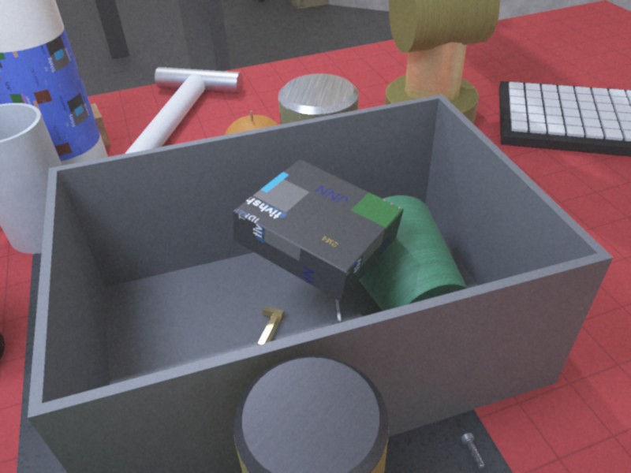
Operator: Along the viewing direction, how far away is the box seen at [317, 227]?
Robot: It's 0.345 m away.
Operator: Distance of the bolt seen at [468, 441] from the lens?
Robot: I'd estimate 0.345 m.
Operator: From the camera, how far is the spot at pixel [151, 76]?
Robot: It's 2.195 m away.
